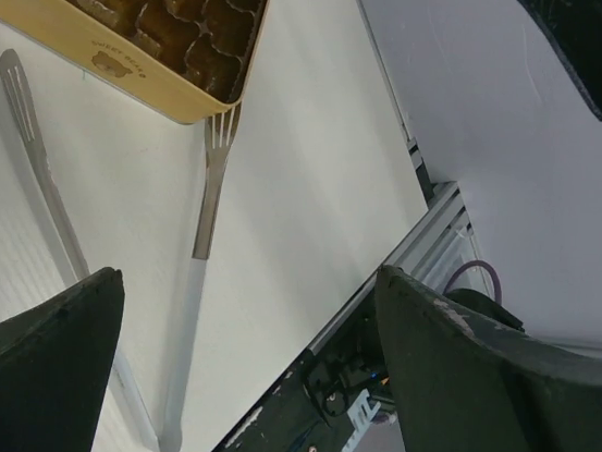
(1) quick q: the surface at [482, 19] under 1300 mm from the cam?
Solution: Yes
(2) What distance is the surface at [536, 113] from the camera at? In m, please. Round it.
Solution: Around 0.61 m.
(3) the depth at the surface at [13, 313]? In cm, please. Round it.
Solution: 27 cm from the camera.
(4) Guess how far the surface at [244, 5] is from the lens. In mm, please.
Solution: It's roughly 366 mm from the lens.
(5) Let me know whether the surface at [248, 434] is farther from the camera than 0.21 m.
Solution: Yes
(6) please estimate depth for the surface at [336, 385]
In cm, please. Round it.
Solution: It's roughly 49 cm from the lens.
